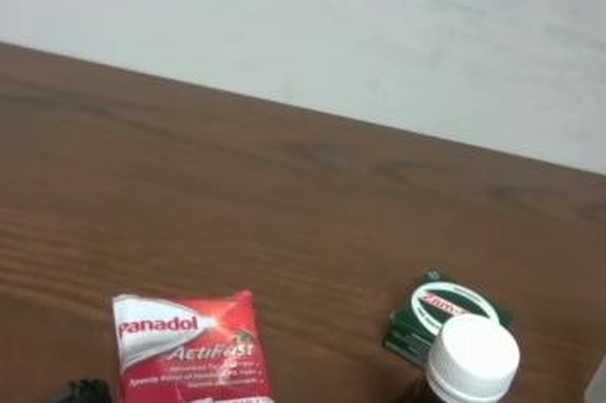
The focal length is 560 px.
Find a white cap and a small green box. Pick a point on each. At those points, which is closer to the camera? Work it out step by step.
White cap: pixel (474, 350), depth ≈ 19.5 cm
Small green box: pixel (440, 299), depth ≈ 34.8 cm
Comparison: 19.5 < 34.8
Closer: white cap
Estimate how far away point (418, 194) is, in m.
0.507
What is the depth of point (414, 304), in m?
0.342
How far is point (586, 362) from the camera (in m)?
0.370
